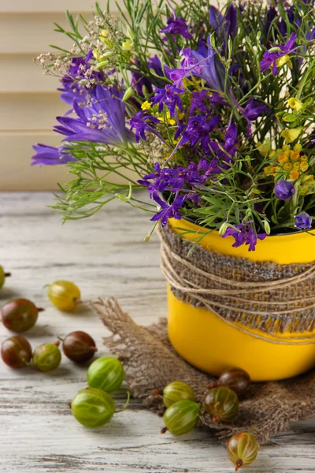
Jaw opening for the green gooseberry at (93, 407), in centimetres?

2.0 cm

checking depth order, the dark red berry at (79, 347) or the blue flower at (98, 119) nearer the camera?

the blue flower

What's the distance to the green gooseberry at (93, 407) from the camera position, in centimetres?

48.5 cm

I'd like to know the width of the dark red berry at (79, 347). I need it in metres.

0.017 m

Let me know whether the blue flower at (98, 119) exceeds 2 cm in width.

yep

